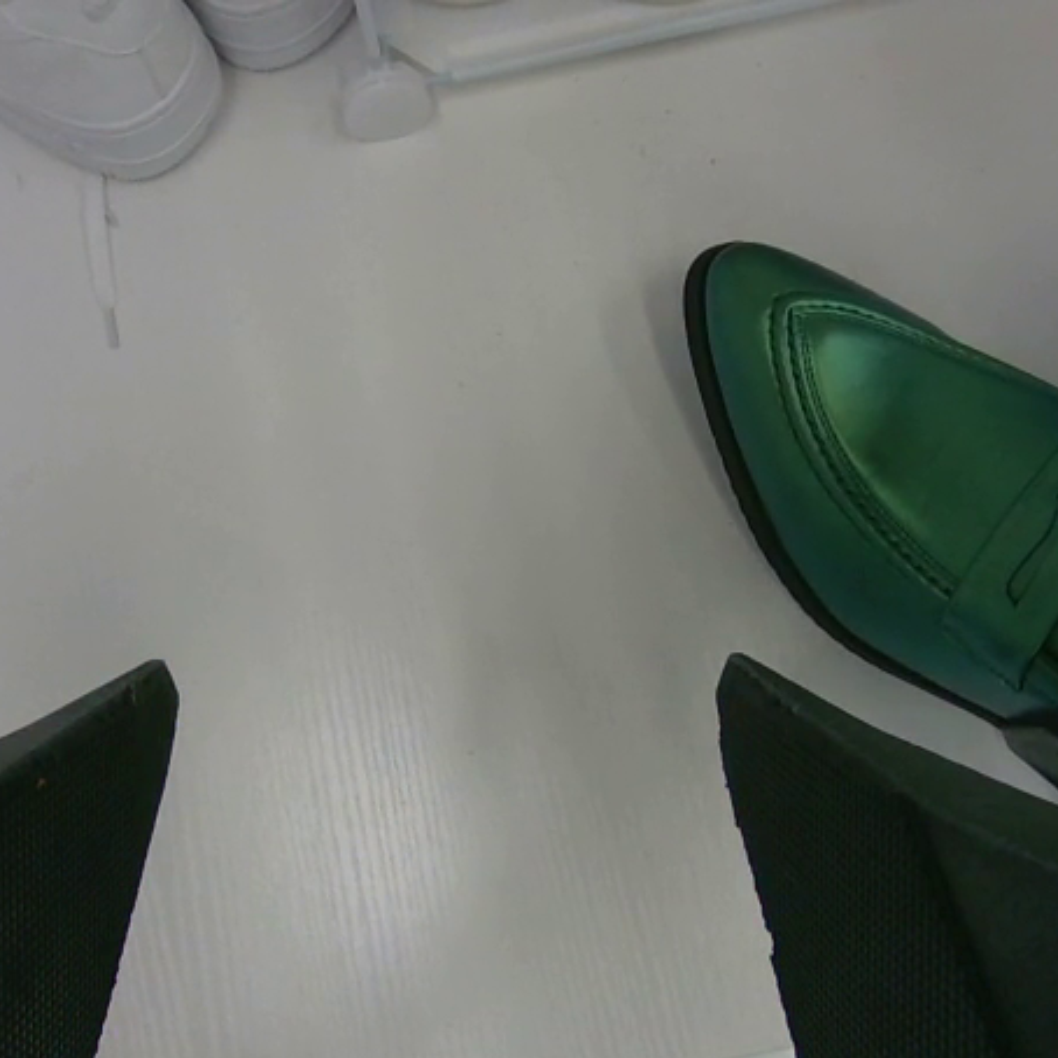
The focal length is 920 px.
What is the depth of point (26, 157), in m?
0.399
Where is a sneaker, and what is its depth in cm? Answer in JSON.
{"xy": [266, 47], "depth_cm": 38.1}
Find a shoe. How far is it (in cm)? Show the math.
Pixel: (977, 525)
Edge pixels: (844, 645), (984, 355)
Size in the image = sqrt((984 - 844)**2 + (645 - 355)**2) = 322 px
Real size ~ 10.9 cm
Depth = focal length * real size / size in the image = 920 * 10.9 / 322 = 31.1 cm
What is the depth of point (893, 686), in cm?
34.4
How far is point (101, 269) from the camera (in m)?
0.390
